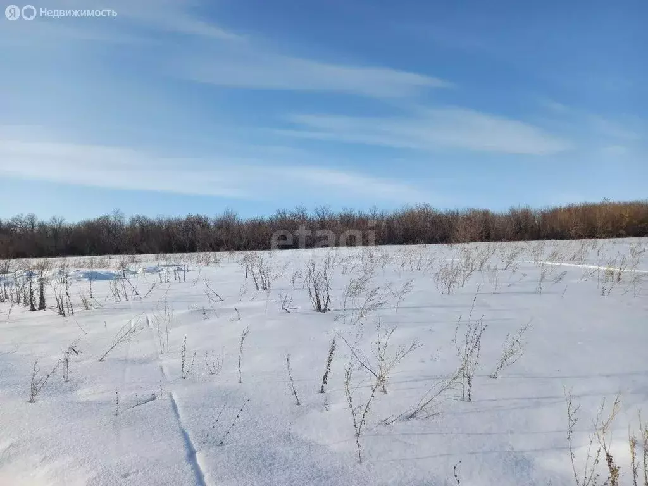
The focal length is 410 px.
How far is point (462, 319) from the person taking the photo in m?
4.61

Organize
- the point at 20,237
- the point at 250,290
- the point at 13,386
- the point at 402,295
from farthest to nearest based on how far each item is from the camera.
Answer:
the point at 20,237 > the point at 250,290 > the point at 402,295 > the point at 13,386

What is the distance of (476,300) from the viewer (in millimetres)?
5602

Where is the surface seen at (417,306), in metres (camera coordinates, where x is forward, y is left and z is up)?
(5.37, -1.22, -0.83)

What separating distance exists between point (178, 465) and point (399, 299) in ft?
13.5

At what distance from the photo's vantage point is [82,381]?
328cm

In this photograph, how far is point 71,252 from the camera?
2866cm

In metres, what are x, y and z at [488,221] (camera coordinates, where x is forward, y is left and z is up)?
(23.77, -9.50, 1.26)

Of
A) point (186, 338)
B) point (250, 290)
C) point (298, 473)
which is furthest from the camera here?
point (250, 290)

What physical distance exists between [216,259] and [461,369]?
1163cm

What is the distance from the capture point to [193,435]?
238 cm

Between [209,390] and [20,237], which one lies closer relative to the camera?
[209,390]

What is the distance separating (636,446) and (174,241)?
26.5m

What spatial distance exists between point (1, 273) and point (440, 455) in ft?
42.8

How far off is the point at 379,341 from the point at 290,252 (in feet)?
41.7

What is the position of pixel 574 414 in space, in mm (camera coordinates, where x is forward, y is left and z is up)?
(2502, -1522, -1038)

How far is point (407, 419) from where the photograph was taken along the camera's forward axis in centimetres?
252

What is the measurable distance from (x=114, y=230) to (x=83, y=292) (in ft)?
74.0

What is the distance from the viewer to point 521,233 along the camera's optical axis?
23781 millimetres

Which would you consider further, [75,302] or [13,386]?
[75,302]

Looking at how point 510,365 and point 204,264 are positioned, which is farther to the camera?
point 204,264

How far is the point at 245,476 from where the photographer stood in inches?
79.2

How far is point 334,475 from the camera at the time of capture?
2021 mm
